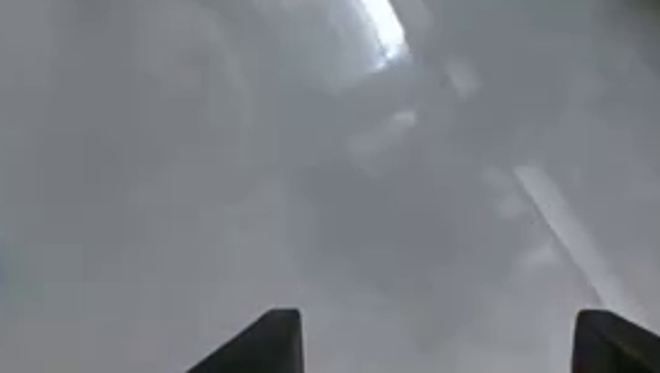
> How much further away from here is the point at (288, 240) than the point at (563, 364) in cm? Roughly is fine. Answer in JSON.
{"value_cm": 6}
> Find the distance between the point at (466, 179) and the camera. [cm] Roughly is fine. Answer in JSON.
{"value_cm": 28}
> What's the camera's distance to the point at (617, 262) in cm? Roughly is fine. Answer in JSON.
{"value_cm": 25}
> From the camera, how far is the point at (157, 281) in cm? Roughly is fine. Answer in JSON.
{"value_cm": 30}
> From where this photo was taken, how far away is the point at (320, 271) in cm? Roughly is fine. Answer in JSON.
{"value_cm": 28}
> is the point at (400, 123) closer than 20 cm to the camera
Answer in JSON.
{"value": false}
